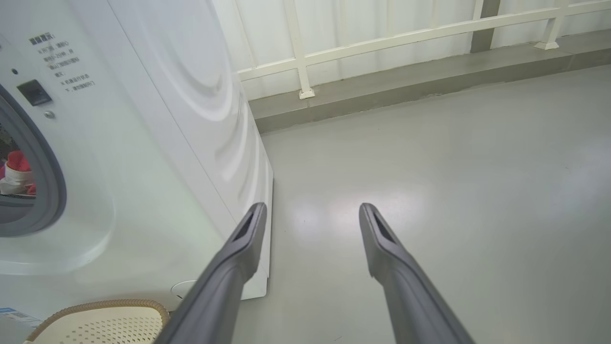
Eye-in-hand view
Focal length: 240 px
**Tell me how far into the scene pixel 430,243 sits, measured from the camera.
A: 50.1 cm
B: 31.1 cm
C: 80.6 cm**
A

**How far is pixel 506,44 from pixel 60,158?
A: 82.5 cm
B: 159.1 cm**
B

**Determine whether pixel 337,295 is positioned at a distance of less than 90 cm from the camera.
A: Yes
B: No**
A

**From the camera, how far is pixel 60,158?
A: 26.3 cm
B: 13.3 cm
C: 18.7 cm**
A

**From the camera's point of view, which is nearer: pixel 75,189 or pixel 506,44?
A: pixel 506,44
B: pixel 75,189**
B

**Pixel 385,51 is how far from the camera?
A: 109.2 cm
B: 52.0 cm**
A

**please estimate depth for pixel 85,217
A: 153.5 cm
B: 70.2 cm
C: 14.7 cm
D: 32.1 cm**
D

